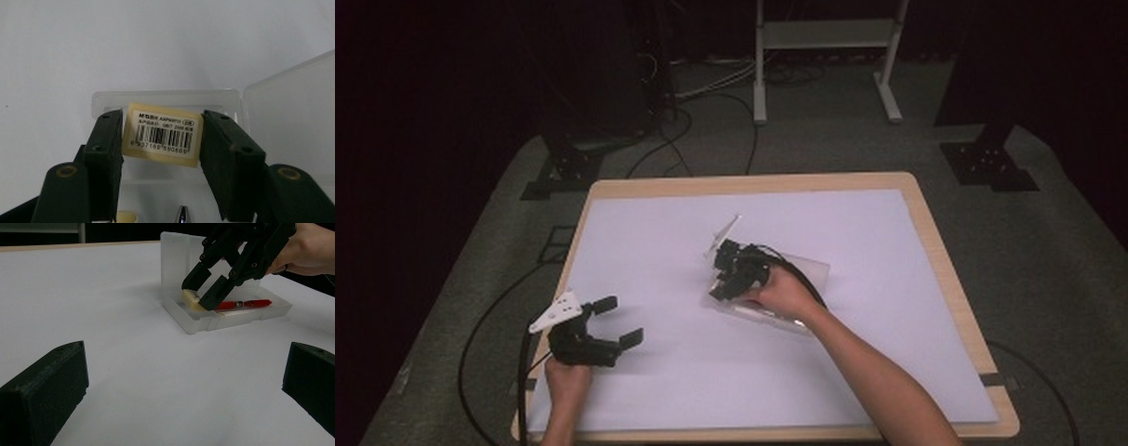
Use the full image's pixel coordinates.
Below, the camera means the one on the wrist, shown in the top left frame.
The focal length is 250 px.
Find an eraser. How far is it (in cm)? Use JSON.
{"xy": [161, 132], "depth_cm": 8.6}
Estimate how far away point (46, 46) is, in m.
0.154
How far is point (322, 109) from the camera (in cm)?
13.6
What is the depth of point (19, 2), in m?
0.164
